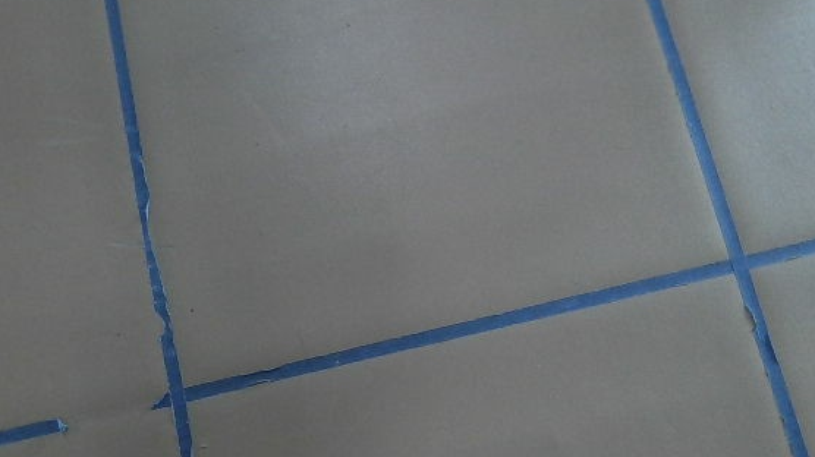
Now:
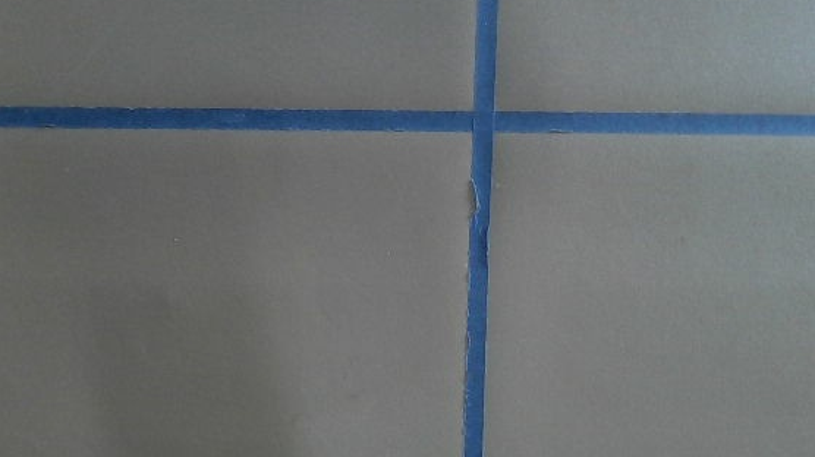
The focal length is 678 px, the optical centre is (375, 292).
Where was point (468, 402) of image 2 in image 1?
out of view
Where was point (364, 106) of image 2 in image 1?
[655, 274]
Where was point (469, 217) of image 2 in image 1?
[753, 330]
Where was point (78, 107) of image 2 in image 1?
[463, 322]
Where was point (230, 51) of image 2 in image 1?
[556, 261]
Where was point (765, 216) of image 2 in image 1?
out of view
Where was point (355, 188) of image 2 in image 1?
[666, 330]
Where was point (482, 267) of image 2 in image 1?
[775, 363]
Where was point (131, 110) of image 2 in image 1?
[499, 315]
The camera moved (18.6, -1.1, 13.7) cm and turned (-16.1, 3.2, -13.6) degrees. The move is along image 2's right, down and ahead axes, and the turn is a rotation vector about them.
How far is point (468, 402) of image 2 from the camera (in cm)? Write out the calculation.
Match in image 1: out of view, so can't triangulate
Depth ~ 34.6 cm
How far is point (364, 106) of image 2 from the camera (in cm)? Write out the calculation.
Match in image 1: (655, 274)
Lens distortion: small
Corrected for the turn = (655, 274) rotated by (16.1, -3.2, 13.6) degrees = (639, 146)
Disparity in x = 639 - 364 = 275 px
Pixels from centre = 639 - 375 = 264 px
Depth = (focal length * move right - pixels from centre * move ahead) / disparity = (678 * 18.6 - 264 * 13.7) / 275 = (12610.8 - 3616.8) / 275 = 8994 / 275 = 32.7 cm
